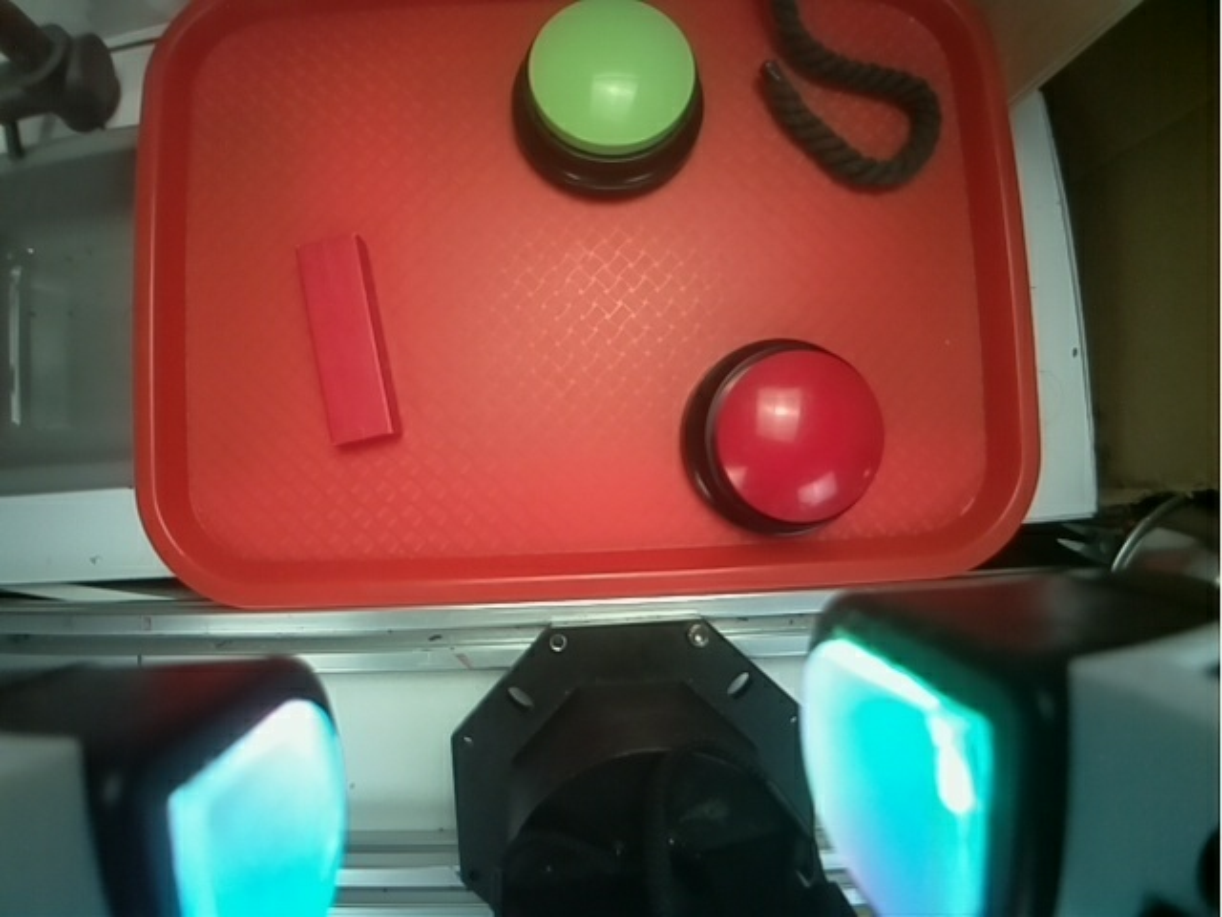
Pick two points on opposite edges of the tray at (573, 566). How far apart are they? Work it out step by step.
Physical size: about 41.0 cm
Opposite edges: (136, 304), (1028, 304)
Apparent size = 1028 - 136 = 892 px
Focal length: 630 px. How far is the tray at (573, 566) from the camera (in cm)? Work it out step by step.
Distance = focal length * physical size / apparent size = 630 * 41.0 / 892 = 29.0 cm
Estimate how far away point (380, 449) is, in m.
0.286
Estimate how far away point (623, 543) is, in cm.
28.8
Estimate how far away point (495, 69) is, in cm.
29.1
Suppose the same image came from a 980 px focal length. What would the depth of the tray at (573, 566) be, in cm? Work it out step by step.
Distance = focal length * physical size / apparent size = 980 * 41.0 / 892 = 45.0 cm
